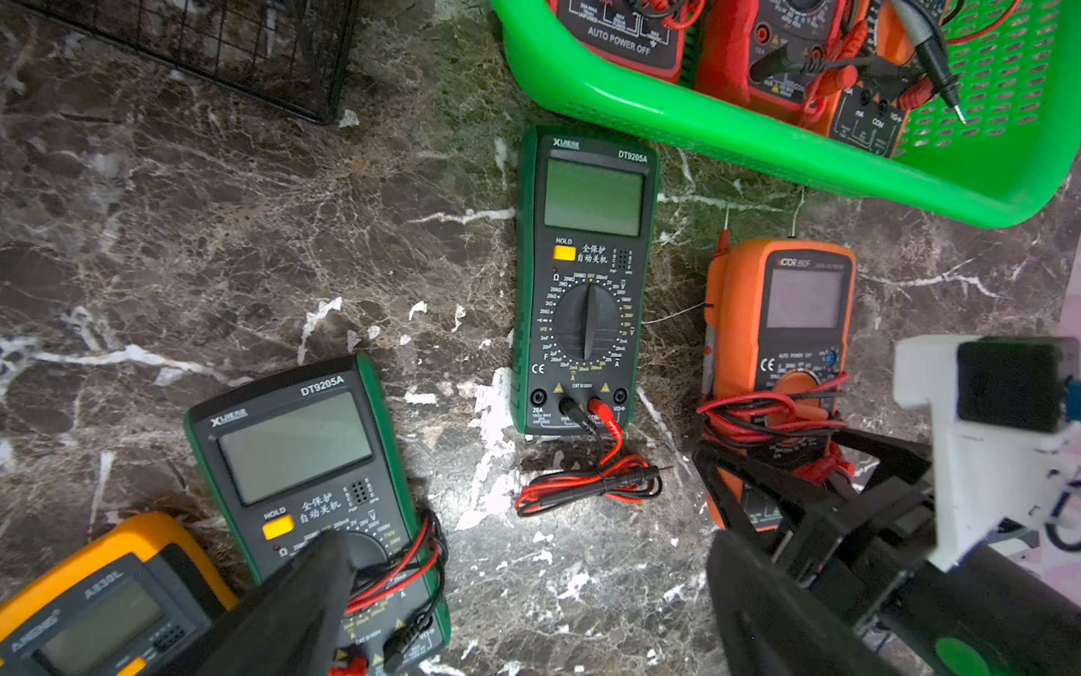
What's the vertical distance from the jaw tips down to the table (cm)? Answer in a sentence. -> The tips are 15.1 cm up.
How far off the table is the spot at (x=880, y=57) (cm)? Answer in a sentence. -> It's 5.1 cm up.
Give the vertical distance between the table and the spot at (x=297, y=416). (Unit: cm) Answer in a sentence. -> It's 2.7 cm up.
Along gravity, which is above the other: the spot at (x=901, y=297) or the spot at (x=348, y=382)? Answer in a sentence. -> It's the spot at (x=348, y=382).
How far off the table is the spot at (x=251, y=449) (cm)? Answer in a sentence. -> It's 2.7 cm up.
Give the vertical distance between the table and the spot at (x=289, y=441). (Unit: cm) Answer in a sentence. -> It's 2.7 cm up.
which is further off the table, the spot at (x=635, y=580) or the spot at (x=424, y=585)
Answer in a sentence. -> It's the spot at (x=424, y=585).
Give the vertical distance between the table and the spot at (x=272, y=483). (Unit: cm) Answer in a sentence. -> Its height is 2.8 cm.
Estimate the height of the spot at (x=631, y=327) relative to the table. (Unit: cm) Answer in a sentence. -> Its height is 2.6 cm.
